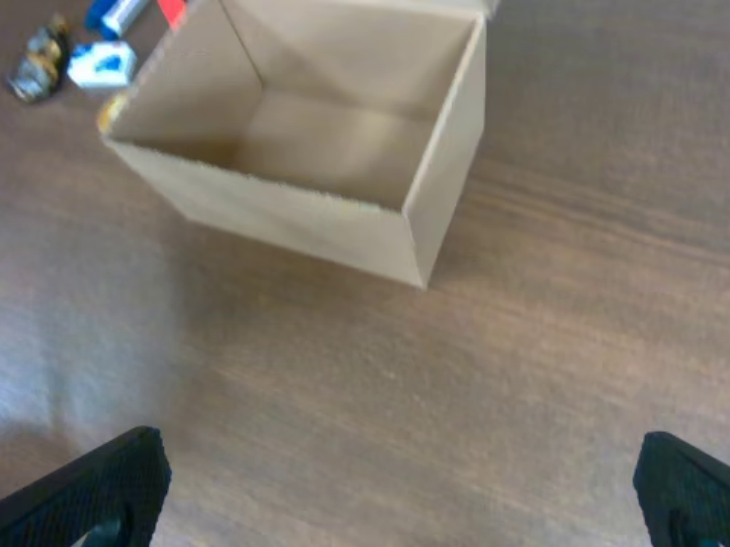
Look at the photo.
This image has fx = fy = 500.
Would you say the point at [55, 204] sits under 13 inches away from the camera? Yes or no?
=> No.
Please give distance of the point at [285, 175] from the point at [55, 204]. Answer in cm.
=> ~19.7 centimetres.
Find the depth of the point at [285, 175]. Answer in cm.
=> ~38.5 centimetres.
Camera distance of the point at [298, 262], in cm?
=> ~35.5 centimetres.
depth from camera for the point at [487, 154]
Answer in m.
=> ~0.354 metres.
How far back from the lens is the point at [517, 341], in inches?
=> ~11.9 inches.
